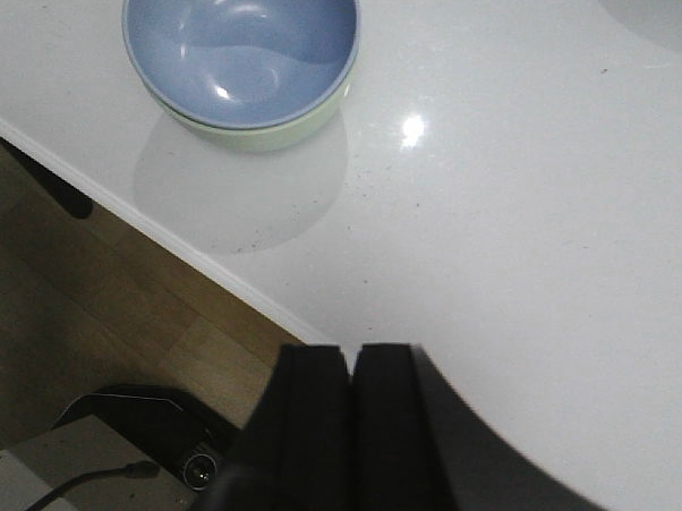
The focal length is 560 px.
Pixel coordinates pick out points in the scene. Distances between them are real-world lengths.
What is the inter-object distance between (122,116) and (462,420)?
1.177 ft

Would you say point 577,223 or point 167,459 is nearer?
point 577,223

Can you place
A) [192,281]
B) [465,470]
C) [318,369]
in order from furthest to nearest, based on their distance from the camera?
1. [192,281]
2. [318,369]
3. [465,470]

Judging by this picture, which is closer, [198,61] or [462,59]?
[198,61]

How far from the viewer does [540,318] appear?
12.98 inches

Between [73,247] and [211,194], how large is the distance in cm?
107.5

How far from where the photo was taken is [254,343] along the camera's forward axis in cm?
120.3

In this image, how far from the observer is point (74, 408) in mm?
1000

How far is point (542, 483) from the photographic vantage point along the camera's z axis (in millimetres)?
75

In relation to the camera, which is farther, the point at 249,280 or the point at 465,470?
the point at 249,280

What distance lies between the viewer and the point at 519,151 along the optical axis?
1.206 ft

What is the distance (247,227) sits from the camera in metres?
0.35

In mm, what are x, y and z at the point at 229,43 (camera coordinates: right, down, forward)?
(-74, -141, 369)

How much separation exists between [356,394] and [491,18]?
0.38 meters

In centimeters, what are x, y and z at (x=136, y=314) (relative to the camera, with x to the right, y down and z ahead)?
(-44.9, 12.9, 123.5)

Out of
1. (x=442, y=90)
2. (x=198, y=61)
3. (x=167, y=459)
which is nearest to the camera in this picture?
(x=198, y=61)

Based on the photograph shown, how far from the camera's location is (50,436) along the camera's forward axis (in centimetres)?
78.9

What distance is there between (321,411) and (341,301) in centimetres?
24.5

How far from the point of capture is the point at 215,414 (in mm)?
1154

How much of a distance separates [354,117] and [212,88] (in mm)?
96

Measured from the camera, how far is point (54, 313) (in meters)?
1.25

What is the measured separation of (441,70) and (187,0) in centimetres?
17.5

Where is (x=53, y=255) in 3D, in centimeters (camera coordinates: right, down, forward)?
(-65.9, -0.1, 129.0)
